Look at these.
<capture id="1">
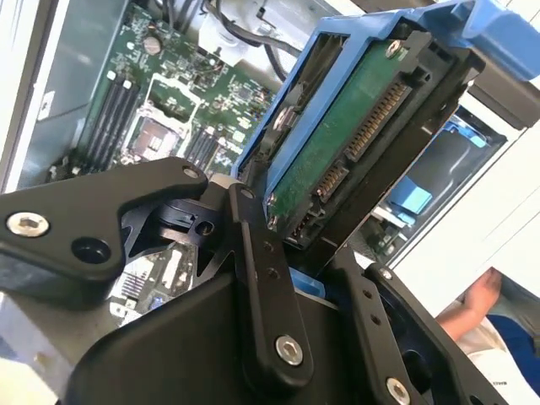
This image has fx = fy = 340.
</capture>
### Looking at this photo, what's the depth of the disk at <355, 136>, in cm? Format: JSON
{"estimate_cm": 10.2}

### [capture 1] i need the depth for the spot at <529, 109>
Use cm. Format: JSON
{"estimate_cm": 30.9}

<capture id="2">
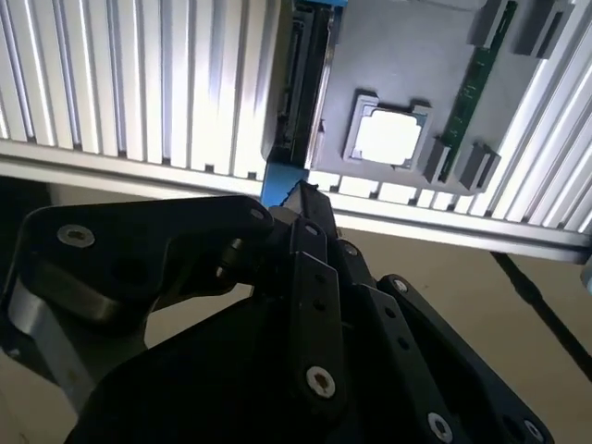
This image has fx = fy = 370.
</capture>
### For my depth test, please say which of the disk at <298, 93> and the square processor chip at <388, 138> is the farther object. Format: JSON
{"estimate": "square processor chip"}

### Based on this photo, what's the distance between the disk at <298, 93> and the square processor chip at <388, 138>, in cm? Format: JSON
{"estimate_cm": 16.9}

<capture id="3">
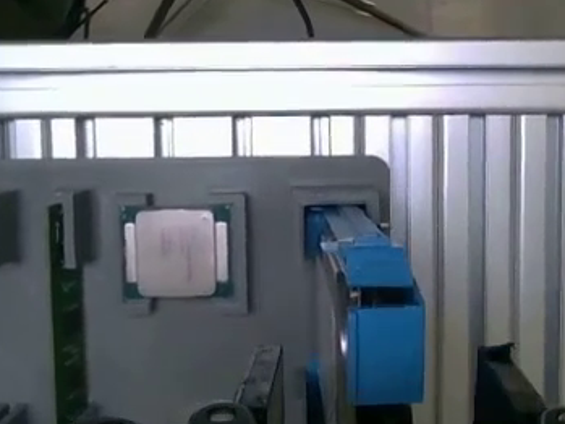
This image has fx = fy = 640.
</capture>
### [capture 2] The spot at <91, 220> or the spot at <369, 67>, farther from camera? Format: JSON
{"estimate": "spot at <369, 67>"}

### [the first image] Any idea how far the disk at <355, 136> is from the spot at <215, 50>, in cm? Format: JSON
{"estimate_cm": 29.2}

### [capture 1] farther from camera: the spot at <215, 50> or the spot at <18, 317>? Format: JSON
{"estimate": "spot at <215, 50>"}

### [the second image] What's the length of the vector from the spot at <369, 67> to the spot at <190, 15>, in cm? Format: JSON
{"estimate_cm": 14.3}

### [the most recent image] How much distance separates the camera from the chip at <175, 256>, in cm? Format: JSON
{"estimate_cm": 30.9}

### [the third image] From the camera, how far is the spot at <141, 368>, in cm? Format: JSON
{"estimate_cm": 32.4}

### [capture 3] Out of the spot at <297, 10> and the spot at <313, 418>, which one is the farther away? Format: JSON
{"estimate": "spot at <297, 10>"}

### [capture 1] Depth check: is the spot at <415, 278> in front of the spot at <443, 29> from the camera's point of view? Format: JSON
{"estimate": false}

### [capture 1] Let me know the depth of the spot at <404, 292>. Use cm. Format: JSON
{"estimate_cm": 11.3}

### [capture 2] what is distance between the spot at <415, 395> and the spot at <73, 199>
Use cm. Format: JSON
{"estimate_cm": 39.6}

